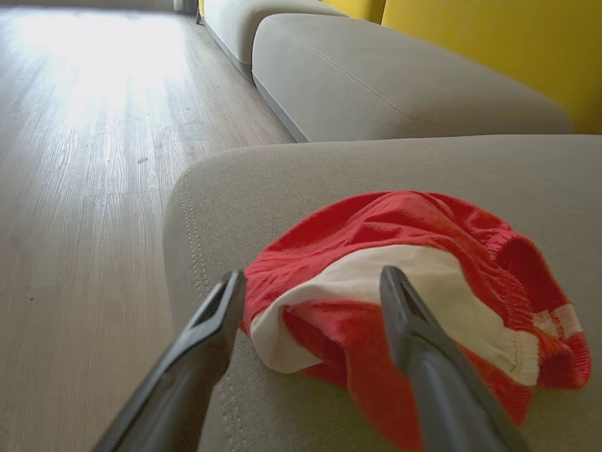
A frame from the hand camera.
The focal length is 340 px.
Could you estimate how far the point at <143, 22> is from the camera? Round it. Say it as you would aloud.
Two hundred forty-five centimetres
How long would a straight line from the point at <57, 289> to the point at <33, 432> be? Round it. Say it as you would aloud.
Twenty-seven centimetres
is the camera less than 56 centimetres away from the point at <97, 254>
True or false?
False
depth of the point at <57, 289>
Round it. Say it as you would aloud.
Sixty-six centimetres
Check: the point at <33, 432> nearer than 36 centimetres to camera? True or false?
False
